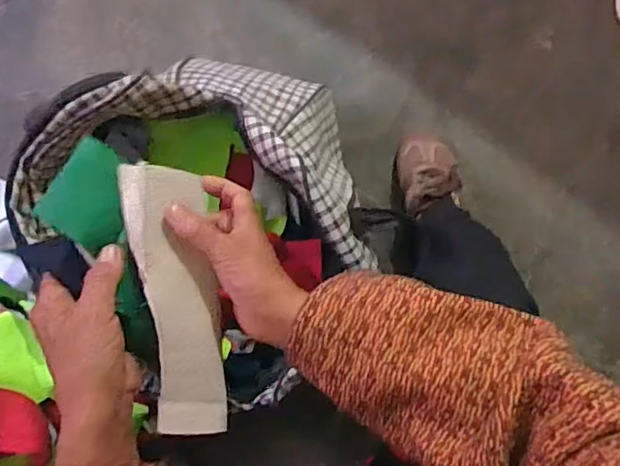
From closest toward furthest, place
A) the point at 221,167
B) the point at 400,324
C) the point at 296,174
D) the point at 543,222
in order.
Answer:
the point at 400,324 < the point at 296,174 < the point at 221,167 < the point at 543,222

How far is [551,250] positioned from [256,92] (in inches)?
20.82

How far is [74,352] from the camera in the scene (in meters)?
0.369

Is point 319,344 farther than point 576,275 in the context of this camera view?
No

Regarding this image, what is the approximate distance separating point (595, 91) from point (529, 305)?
0.561m

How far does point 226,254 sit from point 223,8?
1.877 feet

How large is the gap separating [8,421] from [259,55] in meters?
0.584

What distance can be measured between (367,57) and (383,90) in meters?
0.054

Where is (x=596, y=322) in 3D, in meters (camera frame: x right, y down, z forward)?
(0.473, 0.148, 0.887)

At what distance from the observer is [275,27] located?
0.856 meters

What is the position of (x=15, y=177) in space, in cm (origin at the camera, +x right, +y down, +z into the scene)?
(-32.8, -6.2, 63.5)

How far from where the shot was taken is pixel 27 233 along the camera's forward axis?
0.643m

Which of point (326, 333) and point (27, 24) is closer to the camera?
point (326, 333)

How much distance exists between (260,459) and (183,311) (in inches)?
20.77

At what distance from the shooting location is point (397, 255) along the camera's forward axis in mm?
872

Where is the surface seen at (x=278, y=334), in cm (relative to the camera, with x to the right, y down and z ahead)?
(-2.3, 7.5, 40.8)

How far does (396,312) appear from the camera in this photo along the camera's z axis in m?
0.389

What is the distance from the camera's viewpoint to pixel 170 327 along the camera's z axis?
1.334 feet

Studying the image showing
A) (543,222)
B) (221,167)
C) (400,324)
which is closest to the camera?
(400,324)

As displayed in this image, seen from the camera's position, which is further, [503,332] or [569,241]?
[569,241]

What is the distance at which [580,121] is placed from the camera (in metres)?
0.885

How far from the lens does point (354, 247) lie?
63.7 centimetres

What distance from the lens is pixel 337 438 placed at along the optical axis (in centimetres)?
86.6
